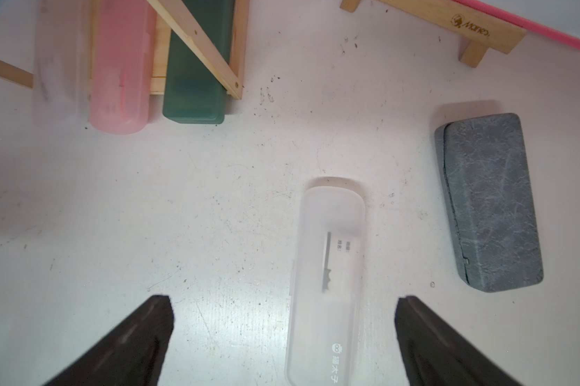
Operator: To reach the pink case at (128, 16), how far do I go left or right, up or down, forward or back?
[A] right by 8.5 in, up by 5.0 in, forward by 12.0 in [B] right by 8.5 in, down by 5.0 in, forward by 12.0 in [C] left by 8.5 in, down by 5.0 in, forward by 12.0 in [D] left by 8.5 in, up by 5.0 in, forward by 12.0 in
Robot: [D]
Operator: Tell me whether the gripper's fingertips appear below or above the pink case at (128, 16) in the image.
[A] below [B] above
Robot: [A]
